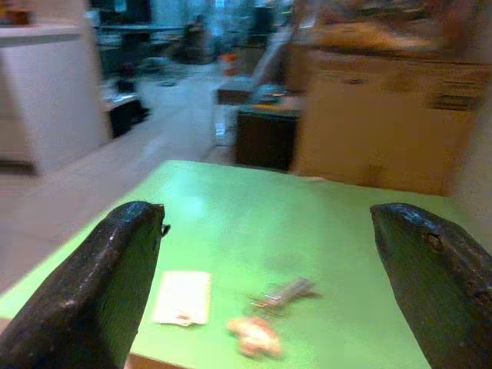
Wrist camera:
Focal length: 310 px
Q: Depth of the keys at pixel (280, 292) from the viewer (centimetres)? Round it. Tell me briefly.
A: The keys at pixel (280, 292) sits 38 cm from the camera.
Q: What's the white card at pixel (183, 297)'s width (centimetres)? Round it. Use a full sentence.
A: From the image, the width of the white card at pixel (183, 297) is estimated at 6 cm.
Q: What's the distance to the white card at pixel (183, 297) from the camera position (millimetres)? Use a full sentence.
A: The camera sees the white card at pixel (183, 297) at a depth of 371 mm.
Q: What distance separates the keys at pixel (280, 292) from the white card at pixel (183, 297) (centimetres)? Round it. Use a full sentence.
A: From the keys at pixel (280, 292) to the white card at pixel (183, 297) it is 12 cm.
